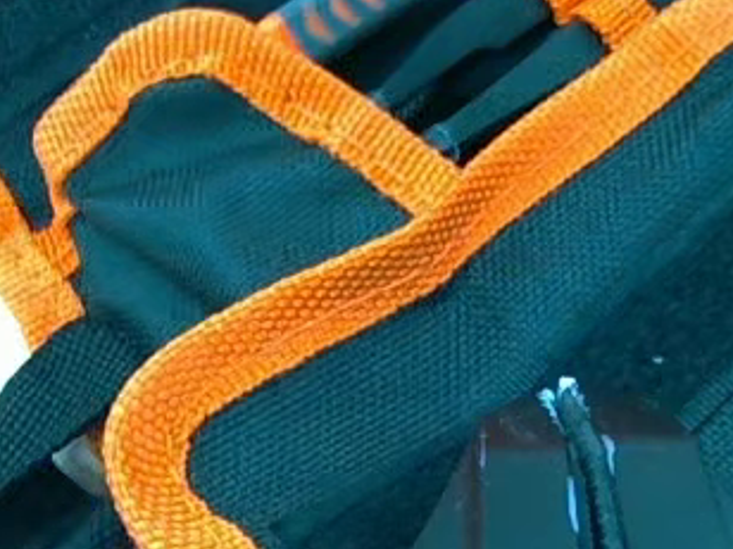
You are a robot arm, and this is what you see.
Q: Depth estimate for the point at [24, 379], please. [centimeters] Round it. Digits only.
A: 12
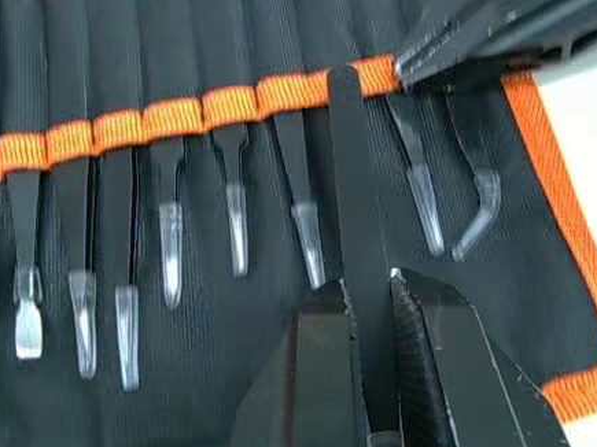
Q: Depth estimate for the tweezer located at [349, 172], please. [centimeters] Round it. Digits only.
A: 12
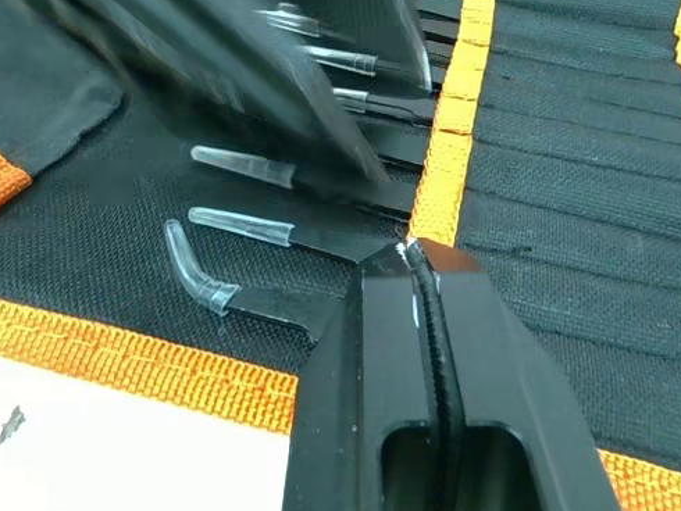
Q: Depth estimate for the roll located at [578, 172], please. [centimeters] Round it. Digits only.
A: 12
